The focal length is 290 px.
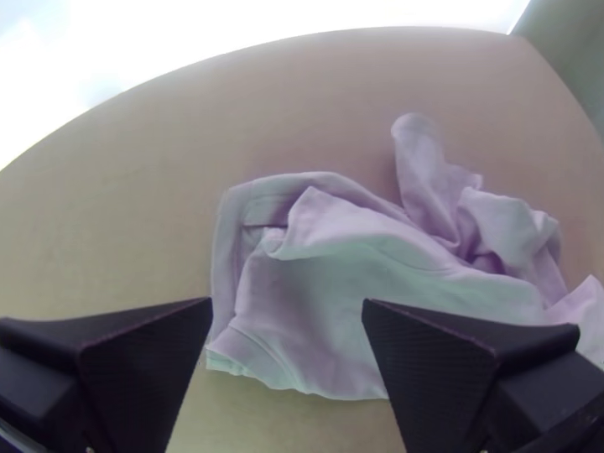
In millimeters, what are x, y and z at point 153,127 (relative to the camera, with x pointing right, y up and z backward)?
(-168, 114, -285)

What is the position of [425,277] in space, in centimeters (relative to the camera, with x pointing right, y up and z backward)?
(8.2, -3.3, -17.6)

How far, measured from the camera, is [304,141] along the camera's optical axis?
286 millimetres

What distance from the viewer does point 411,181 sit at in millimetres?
237

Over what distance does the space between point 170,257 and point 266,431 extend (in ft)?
0.575

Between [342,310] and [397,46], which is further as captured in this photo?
[397,46]

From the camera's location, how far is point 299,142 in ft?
0.936

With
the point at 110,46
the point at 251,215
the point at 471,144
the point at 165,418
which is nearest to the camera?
the point at 165,418

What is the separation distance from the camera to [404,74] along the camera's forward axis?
13.18 inches

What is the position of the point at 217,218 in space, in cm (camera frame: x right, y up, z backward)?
(-7.6, 0.7, -25.3)

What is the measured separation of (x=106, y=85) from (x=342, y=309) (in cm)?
63.7

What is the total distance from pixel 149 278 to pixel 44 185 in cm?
21.5

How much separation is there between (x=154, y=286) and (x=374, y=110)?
295 mm

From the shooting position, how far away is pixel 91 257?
0.233 m

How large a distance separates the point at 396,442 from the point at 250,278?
0.200 m

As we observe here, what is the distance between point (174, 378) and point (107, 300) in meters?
0.203

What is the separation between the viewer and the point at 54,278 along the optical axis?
0.221 metres

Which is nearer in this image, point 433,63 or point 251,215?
point 251,215

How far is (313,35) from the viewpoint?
13.81 inches

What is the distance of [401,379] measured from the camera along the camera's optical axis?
81 millimetres

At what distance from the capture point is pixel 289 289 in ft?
0.645

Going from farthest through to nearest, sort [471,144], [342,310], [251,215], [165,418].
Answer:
[471,144], [251,215], [342,310], [165,418]
